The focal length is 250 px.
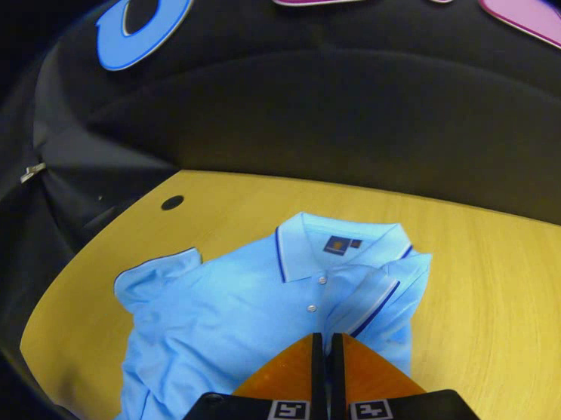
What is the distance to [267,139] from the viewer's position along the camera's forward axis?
370 mm

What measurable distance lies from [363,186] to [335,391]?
0.356 meters

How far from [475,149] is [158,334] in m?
0.463

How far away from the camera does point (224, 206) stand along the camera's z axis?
39.4 cm

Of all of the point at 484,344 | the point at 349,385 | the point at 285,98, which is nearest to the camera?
the point at 349,385

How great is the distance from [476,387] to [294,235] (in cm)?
29.0

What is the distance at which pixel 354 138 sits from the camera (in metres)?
0.306

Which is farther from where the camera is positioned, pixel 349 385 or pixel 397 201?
pixel 397 201

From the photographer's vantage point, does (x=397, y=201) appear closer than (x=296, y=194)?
Yes

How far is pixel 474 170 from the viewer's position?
0.251 meters

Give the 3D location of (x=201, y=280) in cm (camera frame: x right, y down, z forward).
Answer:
(-10.1, 9.4, 27.6)

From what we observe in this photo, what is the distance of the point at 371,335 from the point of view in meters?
0.161

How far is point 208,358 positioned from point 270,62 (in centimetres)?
38.3

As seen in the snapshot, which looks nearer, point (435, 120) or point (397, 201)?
point (435, 120)

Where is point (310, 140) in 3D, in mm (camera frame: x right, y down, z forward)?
(41, -116, 341)

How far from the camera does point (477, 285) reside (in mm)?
182

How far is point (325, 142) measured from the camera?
1.091 feet

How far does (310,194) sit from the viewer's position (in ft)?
1.253

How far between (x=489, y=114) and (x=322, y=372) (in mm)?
327

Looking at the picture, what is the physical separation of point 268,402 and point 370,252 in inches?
9.19

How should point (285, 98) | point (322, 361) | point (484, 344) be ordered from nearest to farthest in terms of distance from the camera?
point (322, 361)
point (484, 344)
point (285, 98)

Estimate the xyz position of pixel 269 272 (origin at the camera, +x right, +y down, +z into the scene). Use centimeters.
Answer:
(-1.5, 8.3, 27.5)

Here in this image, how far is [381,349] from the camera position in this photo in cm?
15.1
